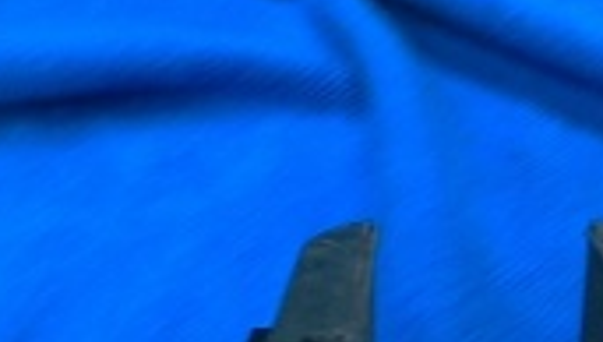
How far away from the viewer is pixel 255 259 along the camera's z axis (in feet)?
0.599

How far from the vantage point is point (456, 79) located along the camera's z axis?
21.4 cm

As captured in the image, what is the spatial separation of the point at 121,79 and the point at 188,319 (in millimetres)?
74

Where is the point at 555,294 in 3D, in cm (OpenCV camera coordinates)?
(5.7, 2.8, 16.5)

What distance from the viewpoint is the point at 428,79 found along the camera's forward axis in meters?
0.213

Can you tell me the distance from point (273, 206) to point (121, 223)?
0.037 m

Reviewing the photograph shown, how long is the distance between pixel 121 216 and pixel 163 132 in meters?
0.029

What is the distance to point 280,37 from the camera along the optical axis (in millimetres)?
228

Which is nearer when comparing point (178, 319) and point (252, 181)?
point (178, 319)

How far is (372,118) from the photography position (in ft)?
0.667

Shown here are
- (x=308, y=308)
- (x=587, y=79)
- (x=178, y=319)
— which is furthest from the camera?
(x=587, y=79)

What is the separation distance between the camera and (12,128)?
223 mm

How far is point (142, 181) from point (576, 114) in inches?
4.50

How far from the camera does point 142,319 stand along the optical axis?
176mm

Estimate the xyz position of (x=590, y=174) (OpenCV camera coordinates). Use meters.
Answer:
(0.073, 0.001, 0.186)

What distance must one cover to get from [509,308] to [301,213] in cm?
5.6

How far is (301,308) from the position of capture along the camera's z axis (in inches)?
3.20

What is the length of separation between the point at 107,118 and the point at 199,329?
7.5cm

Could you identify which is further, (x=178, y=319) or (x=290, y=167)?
(x=290, y=167)

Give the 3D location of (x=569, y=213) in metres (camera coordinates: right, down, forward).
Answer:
(0.065, 0.010, 0.180)

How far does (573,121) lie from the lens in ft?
0.648

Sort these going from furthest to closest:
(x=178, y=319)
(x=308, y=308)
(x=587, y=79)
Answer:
(x=587, y=79) → (x=178, y=319) → (x=308, y=308)
